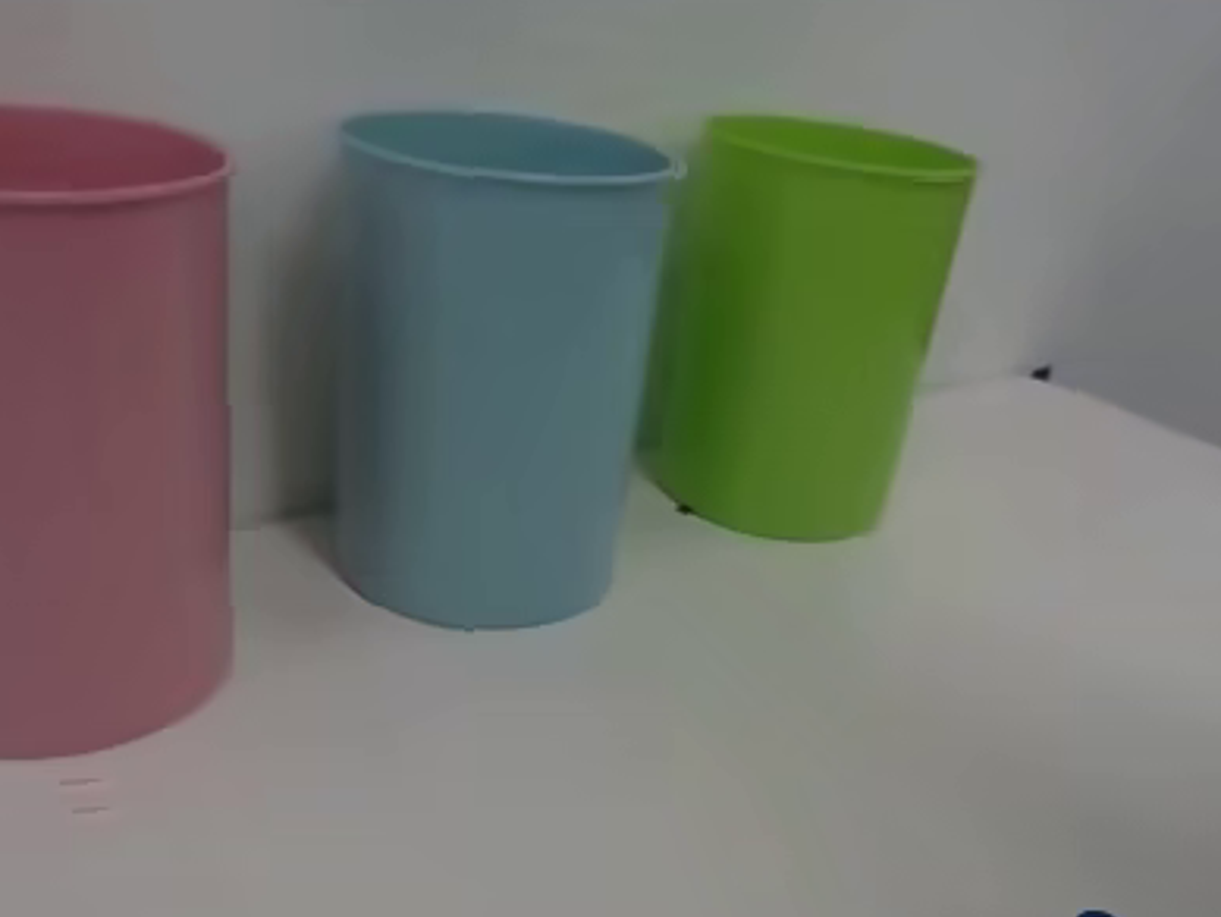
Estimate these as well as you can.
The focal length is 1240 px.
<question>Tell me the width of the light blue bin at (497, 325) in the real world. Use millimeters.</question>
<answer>144</answer>
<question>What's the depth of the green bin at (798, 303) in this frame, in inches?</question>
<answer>27.0</answer>
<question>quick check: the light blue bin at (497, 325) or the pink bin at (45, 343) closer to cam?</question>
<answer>pink bin</answer>
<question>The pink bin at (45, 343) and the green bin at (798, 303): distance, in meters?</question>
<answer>0.408</answer>
